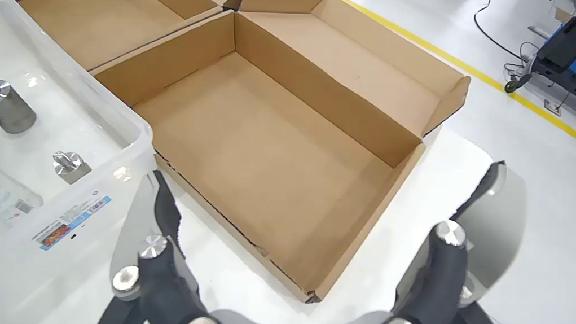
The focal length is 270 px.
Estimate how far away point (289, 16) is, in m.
0.46
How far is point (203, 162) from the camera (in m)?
0.32
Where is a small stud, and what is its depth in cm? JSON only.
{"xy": [72, 166], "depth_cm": 25.1}
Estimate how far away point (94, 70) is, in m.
0.28
